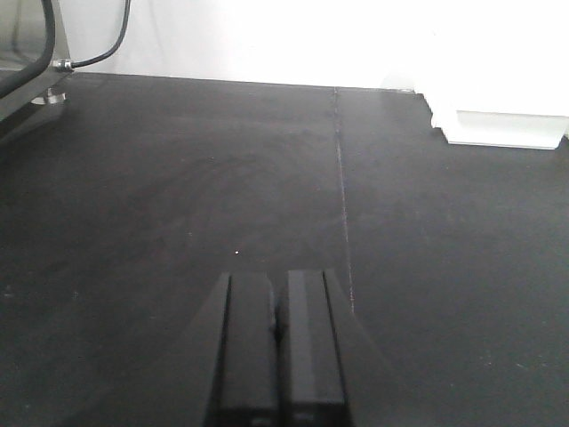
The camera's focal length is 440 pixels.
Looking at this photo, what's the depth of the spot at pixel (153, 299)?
31.8 centimeters

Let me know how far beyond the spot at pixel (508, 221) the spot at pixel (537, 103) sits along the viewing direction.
9.3 centimeters

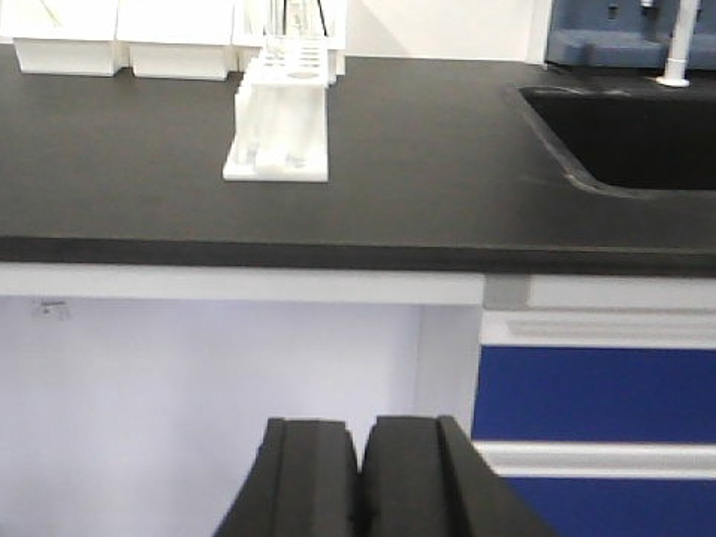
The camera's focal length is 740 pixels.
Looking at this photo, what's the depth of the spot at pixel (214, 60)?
104.0 centimeters

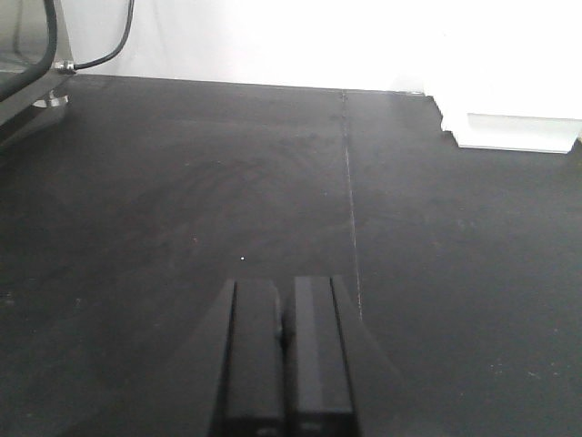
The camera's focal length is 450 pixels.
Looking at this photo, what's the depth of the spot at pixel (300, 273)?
35.3 centimeters

